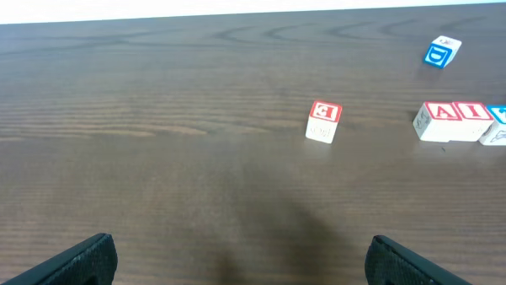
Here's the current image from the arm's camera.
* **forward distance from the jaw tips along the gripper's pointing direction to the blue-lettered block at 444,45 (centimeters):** 33.2
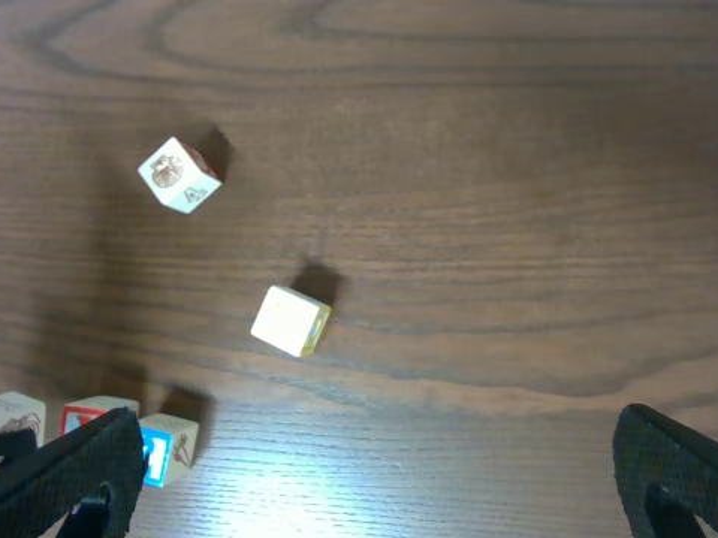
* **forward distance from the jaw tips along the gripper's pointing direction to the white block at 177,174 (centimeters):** 20.8
